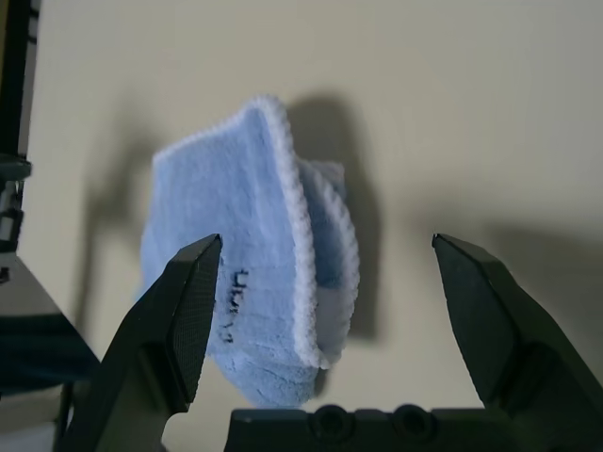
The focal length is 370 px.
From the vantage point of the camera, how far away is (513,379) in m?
0.08

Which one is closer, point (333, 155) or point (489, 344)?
point (489, 344)

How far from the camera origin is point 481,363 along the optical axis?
0.09m

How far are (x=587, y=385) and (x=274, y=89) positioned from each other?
0.20 meters

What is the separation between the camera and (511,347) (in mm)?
79

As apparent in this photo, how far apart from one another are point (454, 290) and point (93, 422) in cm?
9.6

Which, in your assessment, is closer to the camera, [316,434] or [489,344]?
[316,434]

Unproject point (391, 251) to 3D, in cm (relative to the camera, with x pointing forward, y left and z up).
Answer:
(18.5, -4.7, -1.3)

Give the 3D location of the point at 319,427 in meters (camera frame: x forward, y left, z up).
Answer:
(0.061, -0.004, -0.034)

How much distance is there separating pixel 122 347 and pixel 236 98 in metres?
0.20

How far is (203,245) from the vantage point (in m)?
0.12

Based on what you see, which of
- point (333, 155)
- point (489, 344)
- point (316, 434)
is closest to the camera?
point (316, 434)

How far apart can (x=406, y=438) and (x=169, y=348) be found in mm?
50

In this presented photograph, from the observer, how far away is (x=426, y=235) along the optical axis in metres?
0.17

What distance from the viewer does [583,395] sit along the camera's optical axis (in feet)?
0.21

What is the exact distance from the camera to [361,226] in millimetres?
194

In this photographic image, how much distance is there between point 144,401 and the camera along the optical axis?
78 millimetres
